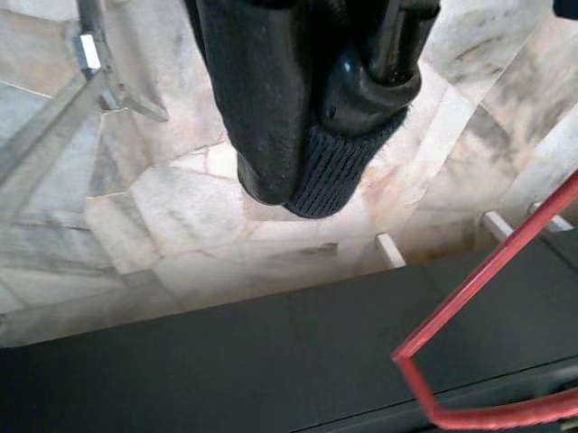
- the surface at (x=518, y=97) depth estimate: 81.4cm
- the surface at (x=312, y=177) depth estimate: 7.4cm
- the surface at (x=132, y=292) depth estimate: 89.0cm
